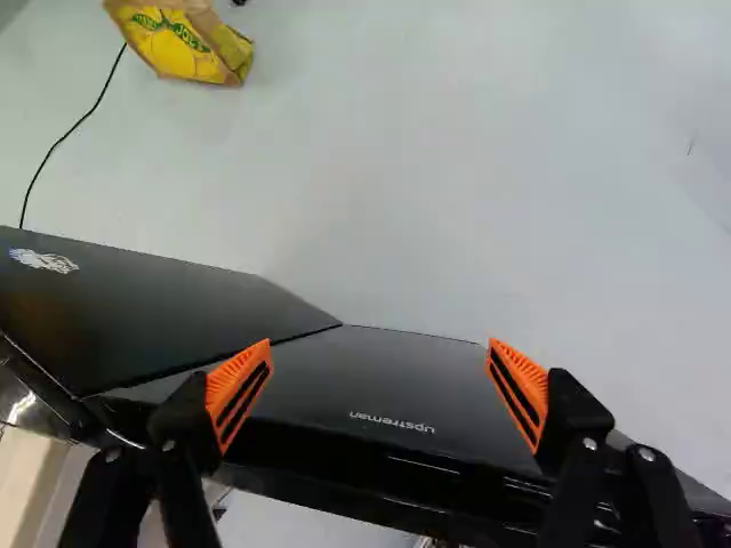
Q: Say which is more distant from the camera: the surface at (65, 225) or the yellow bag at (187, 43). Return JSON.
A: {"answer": "surface at (65, 225)"}
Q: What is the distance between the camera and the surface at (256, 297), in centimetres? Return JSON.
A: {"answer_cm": 71.7}
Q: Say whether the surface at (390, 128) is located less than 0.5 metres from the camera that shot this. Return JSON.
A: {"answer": false}
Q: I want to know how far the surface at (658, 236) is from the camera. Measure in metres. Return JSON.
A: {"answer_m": 0.869}
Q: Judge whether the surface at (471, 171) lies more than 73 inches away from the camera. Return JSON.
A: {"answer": false}
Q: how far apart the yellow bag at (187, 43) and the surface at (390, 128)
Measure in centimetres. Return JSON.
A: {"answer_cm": 83.2}
